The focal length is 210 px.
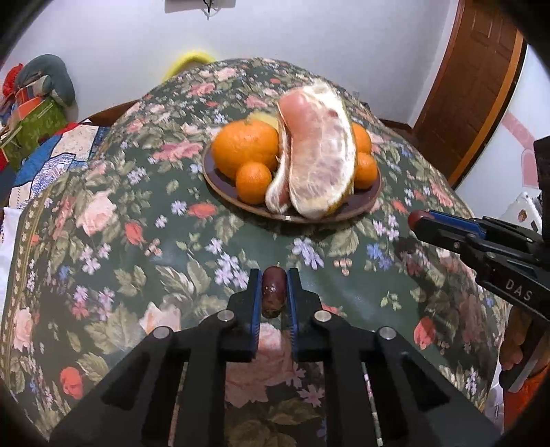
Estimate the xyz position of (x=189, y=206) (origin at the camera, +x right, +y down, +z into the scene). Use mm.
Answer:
(-73, -13, 170)

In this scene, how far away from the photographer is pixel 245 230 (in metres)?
0.168

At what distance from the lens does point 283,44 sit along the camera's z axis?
1.019 metres

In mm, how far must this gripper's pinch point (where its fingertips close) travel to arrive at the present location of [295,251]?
38

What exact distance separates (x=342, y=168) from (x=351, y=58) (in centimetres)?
167.4

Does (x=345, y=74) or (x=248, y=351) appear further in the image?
(x=345, y=74)

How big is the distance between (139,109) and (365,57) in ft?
5.422

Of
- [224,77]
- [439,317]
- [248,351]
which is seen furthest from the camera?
[224,77]

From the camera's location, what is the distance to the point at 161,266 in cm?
13.3

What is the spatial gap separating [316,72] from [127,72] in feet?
4.275

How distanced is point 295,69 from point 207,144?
0.454 metres

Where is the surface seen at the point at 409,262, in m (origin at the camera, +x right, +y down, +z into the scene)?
(0.120, 0.036, 0.160)

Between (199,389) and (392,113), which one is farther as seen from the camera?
(392,113)

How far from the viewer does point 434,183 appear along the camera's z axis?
282 millimetres

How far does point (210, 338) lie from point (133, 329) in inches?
3.01

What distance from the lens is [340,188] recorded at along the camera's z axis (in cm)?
13.8

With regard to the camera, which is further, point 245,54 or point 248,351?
point 245,54

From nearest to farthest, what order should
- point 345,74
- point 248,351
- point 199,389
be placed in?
point 199,389
point 248,351
point 345,74

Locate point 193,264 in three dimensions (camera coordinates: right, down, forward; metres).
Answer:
(-0.059, 0.030, 0.141)

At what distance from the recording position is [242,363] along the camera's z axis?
0.334 feet

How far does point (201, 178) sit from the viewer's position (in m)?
0.194

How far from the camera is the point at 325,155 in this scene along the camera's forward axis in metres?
0.143

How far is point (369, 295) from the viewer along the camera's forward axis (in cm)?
14.1

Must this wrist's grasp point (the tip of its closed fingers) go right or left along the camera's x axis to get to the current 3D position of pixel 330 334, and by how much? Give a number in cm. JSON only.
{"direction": "right", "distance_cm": 2.0}

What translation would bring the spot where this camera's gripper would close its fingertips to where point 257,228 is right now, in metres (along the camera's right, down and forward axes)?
(-0.014, -0.029, 0.041)

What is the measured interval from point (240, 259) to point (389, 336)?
4.46 inches

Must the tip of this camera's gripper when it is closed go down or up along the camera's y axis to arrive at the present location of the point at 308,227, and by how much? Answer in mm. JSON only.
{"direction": "up", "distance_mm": 30}
